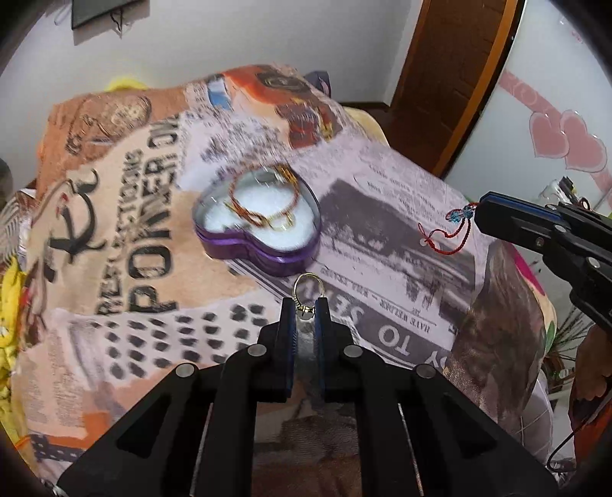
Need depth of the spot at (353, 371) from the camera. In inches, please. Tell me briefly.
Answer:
It's about 2.9 inches away.
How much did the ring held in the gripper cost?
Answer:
I can't tell the ring's price from the photo.
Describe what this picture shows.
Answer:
A black gripper holds a ring above a bed with a printed cover, where an open container with jewelry in it is sitting, while another black tool on the right holds a red and blue string.
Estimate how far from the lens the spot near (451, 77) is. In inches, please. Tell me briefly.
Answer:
Around 45.5 inches.
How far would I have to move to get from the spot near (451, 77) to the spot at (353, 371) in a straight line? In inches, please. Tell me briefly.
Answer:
My estimate is 79.1 inches.
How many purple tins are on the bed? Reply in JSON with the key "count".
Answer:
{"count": 1}
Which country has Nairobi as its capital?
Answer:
Kenya
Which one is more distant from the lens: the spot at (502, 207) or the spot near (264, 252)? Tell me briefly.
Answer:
I'd go with the spot near (264, 252).
